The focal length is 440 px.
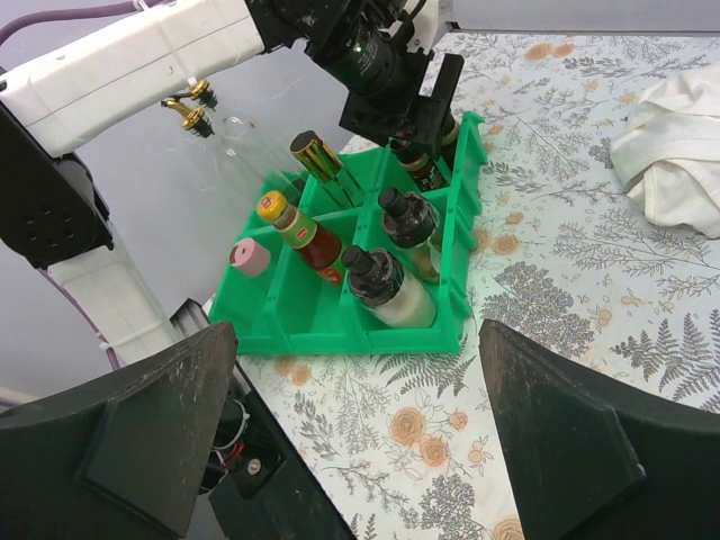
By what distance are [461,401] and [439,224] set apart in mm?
187

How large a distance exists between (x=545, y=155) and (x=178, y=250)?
0.604 metres

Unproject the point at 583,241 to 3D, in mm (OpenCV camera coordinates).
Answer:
(241, -37, 476)

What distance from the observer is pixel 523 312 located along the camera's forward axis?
1.540 ft

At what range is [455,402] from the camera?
0.458 metres

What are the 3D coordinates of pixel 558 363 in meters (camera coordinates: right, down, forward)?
(0.046, 0.021, 0.102)

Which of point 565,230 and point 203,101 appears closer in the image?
point 565,230

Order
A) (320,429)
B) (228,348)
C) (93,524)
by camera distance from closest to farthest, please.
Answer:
(93,524) < (228,348) < (320,429)

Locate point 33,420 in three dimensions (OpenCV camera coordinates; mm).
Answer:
(-49, 22, 66)

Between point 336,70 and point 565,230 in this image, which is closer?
point 336,70

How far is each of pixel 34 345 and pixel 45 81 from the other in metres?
0.568

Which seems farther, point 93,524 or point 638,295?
point 638,295

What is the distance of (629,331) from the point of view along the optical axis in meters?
0.405

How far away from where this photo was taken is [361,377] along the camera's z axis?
53.5 centimetres

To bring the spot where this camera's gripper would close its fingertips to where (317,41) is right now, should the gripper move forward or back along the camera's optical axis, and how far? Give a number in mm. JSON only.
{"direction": "forward", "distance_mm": 202}

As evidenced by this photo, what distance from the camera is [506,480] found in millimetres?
393

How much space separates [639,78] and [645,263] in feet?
0.910

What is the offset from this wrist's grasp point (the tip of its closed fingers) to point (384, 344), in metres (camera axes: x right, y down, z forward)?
(0.028, 0.059, 0.348)

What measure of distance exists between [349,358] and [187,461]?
45.7cm

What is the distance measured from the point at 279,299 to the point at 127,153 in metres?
0.345

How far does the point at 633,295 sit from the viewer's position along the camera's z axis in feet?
1.375

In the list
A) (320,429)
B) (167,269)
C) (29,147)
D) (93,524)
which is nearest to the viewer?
(93,524)

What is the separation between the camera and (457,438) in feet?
1.433

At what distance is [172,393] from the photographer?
9.8 cm

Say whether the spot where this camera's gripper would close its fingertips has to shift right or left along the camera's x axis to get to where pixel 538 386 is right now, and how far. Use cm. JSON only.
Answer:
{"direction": "right", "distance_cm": 4.2}

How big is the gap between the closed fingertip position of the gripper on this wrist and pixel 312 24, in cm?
29.1

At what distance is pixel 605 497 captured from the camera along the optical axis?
7.3 cm
